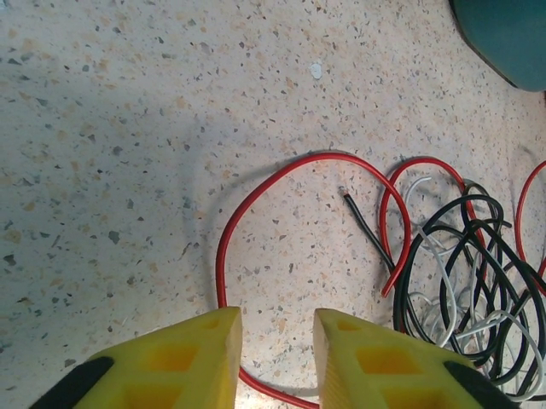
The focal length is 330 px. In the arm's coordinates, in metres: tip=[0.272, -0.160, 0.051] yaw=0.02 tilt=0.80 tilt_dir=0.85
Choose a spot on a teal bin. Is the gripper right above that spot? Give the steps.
Teal bin: pixel (505, 30)
Spot straight below the gripper: (221, 302)
Error right in the image ~ 0.181 m
Error up in the image ~ 0.155 m
Image right, in the arm's axes = (cos(yaw), sin(yaw)) = (cos(0.02), sin(0.02)) = (1.000, 0.020)
Image up, in the arm's axes = (-sin(yaw), cos(yaw)) = (-0.020, 1.000)
Move = error right * image right + error up * image up = 0.181 * (1.000, 0.020) + 0.155 * (-0.020, 1.000) = (0.178, 0.159) m
New position = tip + move = (0.272, -0.160) + (0.178, 0.159) = (0.450, -0.001) m
Length of the move = sqrt(0.178**2 + 0.159**2) = 0.239 m
Lined up (within 0.02 m)? 0.239 >= 0.02, so no
